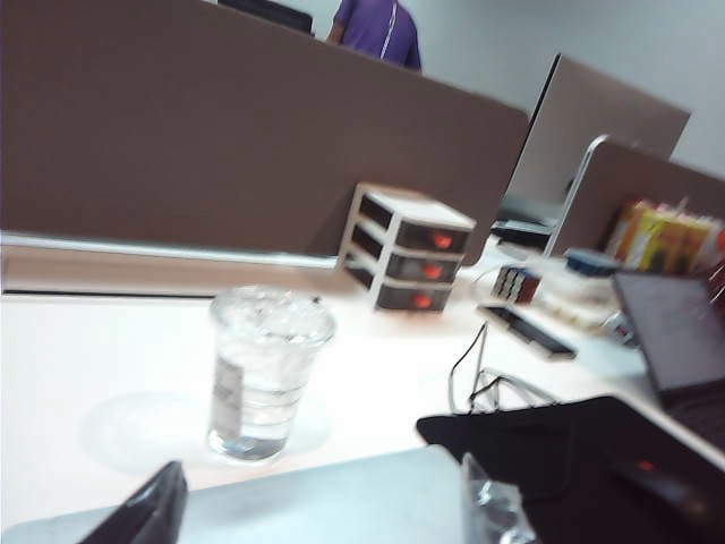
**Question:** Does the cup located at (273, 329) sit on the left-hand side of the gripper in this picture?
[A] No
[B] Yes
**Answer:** [B] Yes

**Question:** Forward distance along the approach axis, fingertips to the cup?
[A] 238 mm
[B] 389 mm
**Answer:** [A] 238 mm

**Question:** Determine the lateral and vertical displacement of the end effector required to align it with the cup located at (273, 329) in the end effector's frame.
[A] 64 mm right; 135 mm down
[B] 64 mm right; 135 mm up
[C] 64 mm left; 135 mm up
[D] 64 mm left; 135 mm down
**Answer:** [D] 64 mm left; 135 mm down

